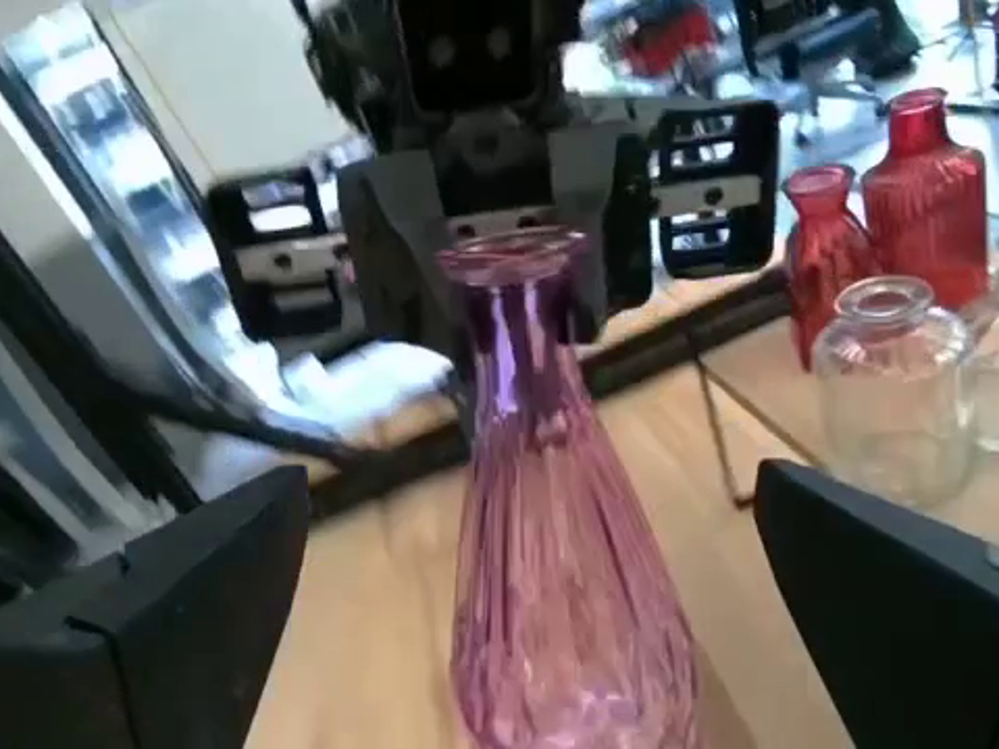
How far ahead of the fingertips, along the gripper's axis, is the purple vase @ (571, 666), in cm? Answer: Approximately 3.3 cm.
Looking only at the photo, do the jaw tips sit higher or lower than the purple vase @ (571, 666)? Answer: The jaw tips are higher in the photo.
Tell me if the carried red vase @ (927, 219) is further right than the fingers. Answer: Yes
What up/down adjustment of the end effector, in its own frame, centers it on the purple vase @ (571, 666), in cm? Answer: It's 6.8 cm down in the gripper's frame.
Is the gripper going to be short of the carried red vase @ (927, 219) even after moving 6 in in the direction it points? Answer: Yes
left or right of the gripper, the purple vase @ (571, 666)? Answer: From what I can see, right.
